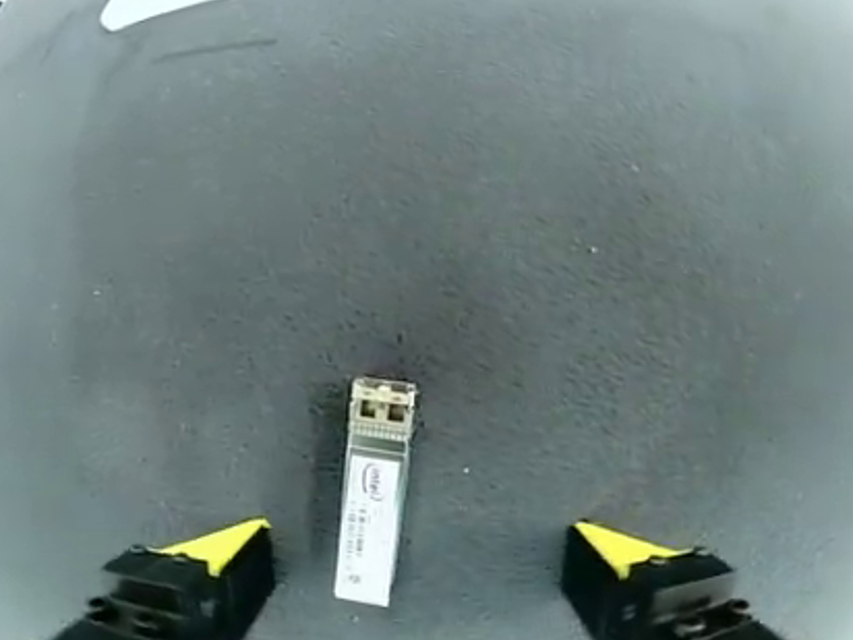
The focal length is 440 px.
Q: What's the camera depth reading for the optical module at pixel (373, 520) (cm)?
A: about 9.7 cm
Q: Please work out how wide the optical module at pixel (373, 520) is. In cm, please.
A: about 1.4 cm
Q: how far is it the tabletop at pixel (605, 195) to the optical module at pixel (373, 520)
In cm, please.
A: about 10.2 cm
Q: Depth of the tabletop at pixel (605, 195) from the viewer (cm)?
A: about 10.3 cm
